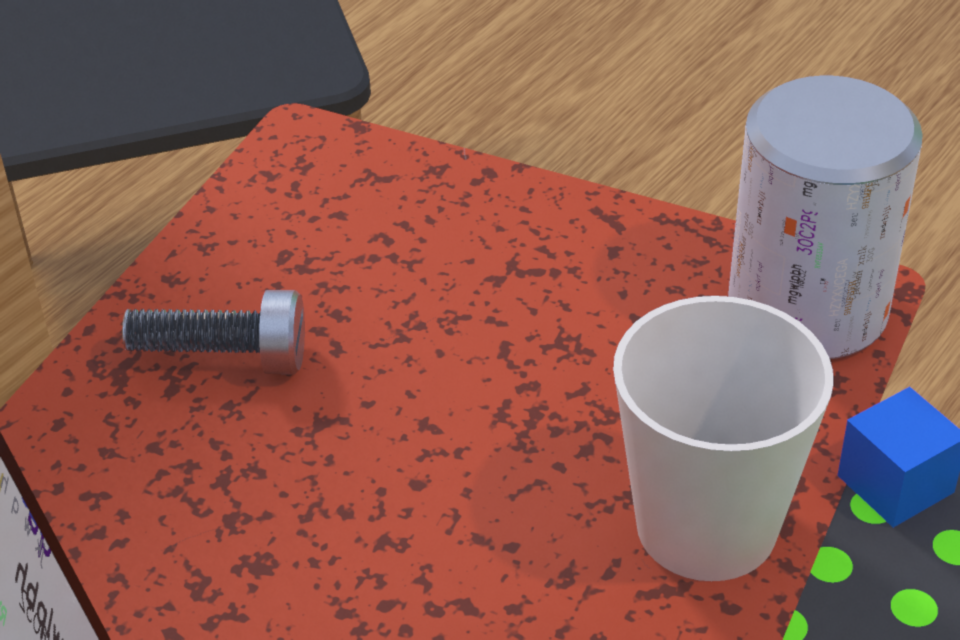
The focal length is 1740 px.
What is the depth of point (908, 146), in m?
0.724
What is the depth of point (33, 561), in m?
0.582
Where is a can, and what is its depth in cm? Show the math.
Location: (825, 206)
Edge pixels: (738, 198), (904, 230)
Size in the image = sqrt((904 - 738)**2 + (230 - 198)**2) = 169 px
Physical size ~ 7.2 cm
Distance = focal length * physical size / size in the image = 1740 * 7.2 / 169 = 74.1 cm
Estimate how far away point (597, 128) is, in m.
2.457
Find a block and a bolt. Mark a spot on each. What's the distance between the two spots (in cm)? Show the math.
Block: pixel (900, 456), depth ~ 69.9 cm
Bolt: pixel (226, 331), depth ~ 77.6 cm
Offset in the image plane ~ 28.7 cm
Depth offset = 77.6 - 69.9 = 7.7 cm
Distance = sqrt(offset in the image plane**2 + depth offset**2) = sqrt(28.7**2 + 7.7**2) = 29.7 cm
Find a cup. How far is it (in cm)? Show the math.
Location: (717, 399)
Edge pixels: (653, 558), (751, 300)
Size in the image = sqrt((751 - 653)**2 + (558 - 300)**2) = 276 px
Physical size ~ 11.2 cm
Distance = focal length * physical size / size in the image = 1740 * 11.2 / 276 = 70.6 cm
